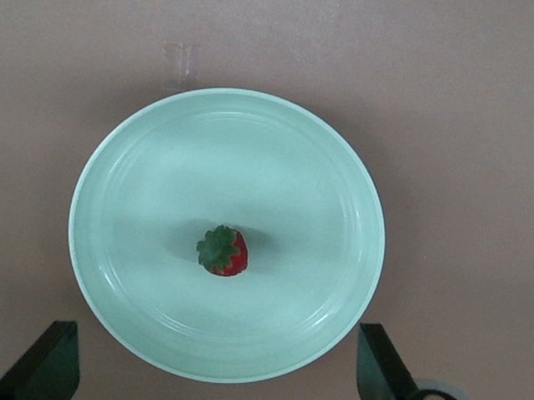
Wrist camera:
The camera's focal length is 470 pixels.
<question>Should the gripper be moved down or up in the picture so that it moves away from the pale mint plate at (240, 160)?</question>
<answer>down</answer>
<question>The strawberry at (222, 251) is the goal: which vertical direction on screen gets the pale mint plate at (240, 160) there?</question>
<answer>down</answer>
